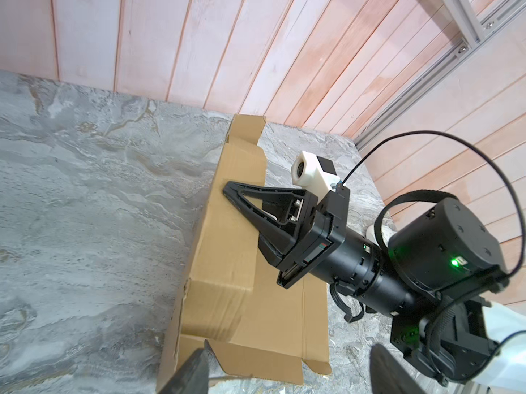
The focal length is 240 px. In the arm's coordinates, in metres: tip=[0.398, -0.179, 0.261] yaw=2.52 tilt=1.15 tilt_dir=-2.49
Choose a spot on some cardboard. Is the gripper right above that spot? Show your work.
Cardboard: pixel (227, 267)
Going straight down, the gripper lands at: (160, 387)
Gap right in the image ~ -0.001 m
Gap up in the image ~ 0.067 m
Image right, in the arm's axes = (cos(yaw), sin(yaw)) = (cos(2.52), sin(2.52)) = (-0.813, 0.582)
Image up, in the arm's axes = (-sin(yaw), cos(yaw)) = (-0.582, -0.813)
Move = gap right * image right + gap up * image up = -0.001 * (-0.813, 0.582) + 0.067 * (-0.582, -0.813) = (-0.038, -0.055) m
New position = tip + move = (0.398, -0.179) + (-0.038, -0.055) = (0.360, -0.234) m
Distance to move = sqrt((-0.038)**2 + (-0.055)**2) = 0.067 m
Lined up (within 0.02 m)? 0.067 >= 0.02, so no
